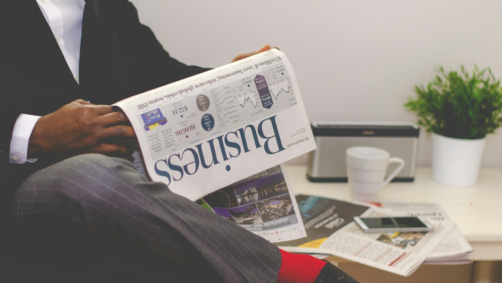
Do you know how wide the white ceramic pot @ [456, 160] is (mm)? 112
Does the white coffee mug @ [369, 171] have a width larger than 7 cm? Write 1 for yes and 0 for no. 1
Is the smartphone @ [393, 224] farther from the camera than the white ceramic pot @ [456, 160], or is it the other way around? white ceramic pot
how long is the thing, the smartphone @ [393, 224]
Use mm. 153
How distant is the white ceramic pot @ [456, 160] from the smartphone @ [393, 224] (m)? 0.295
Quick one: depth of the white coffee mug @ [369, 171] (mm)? 1175
